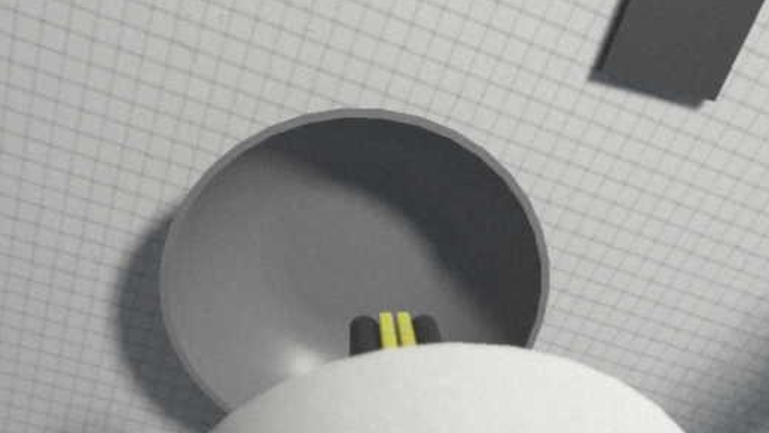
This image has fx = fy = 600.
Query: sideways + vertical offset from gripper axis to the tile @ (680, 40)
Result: 0.117 m right; 0.044 m up
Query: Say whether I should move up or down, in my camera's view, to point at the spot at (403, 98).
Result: up
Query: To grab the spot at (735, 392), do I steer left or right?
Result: right
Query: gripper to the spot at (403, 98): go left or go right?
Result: right
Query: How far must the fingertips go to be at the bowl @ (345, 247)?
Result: roughly 0.145 m
